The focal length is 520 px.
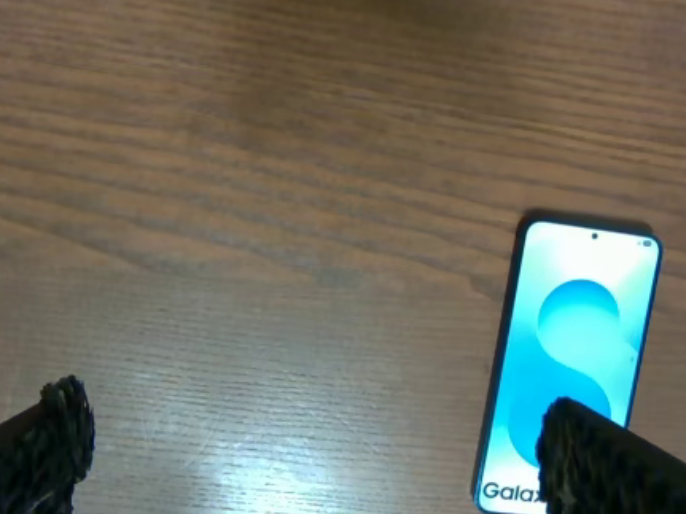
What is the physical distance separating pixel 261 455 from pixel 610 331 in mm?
190

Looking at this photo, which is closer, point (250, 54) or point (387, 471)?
point (250, 54)

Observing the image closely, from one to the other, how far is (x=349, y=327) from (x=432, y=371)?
0.163 feet

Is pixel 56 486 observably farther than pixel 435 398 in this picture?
No

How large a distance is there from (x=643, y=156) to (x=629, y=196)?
2.2cm

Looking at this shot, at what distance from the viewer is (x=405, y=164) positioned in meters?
0.259

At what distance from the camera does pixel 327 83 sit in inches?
9.84

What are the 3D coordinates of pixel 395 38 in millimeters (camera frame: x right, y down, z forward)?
(25, -107, 252)

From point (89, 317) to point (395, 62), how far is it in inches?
7.67

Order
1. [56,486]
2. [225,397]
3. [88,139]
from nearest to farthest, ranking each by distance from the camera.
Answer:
[56,486], [88,139], [225,397]

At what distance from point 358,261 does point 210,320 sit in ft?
0.260

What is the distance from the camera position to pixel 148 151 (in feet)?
0.795

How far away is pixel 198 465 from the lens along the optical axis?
0.262 m

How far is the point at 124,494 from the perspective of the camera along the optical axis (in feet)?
0.848

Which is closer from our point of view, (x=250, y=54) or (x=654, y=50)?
(x=250, y=54)

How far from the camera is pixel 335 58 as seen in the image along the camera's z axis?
24.9cm

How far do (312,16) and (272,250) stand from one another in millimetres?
115

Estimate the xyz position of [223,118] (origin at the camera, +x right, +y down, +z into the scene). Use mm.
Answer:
(-58, -67, 245)

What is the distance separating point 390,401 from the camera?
0.271 metres

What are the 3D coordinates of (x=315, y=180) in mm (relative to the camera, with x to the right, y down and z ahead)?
(-14, -38, 254)

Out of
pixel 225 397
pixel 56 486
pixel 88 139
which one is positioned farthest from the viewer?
pixel 225 397

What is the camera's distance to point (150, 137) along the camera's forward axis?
0.242 m

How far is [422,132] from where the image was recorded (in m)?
0.258
